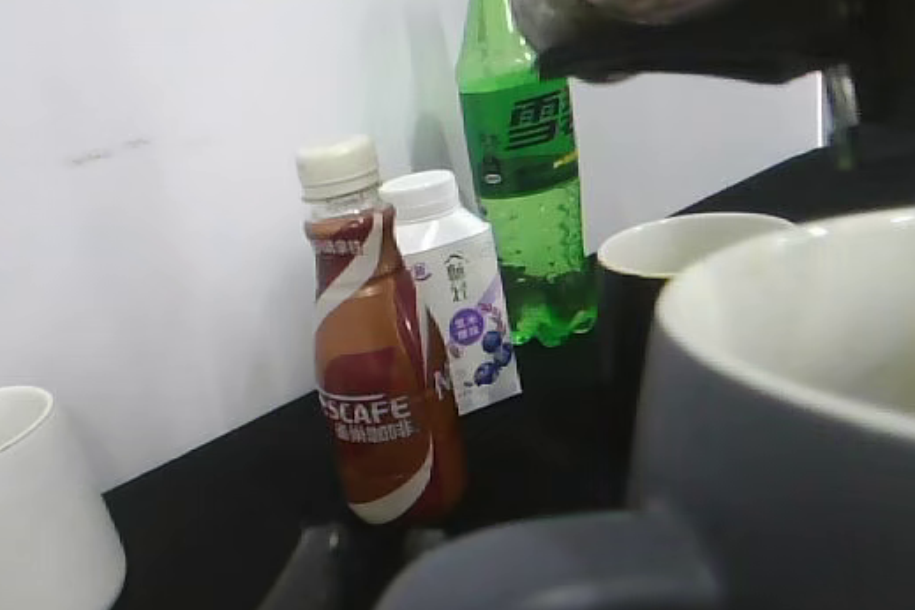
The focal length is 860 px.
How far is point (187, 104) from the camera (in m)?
0.44
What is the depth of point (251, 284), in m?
0.48
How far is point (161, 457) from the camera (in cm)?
46.4
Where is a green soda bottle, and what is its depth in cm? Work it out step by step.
Pixel: (517, 113)
Edges: (470, 162), (575, 145)
Size in the image = sqrt((575 - 470)^2 + (162 - 145)^2) = 106 px
Real size ≈ 5.6 cm
Depth = focal length * real size / size in the image = 860 * 5.6 / 106 = 45.4 cm
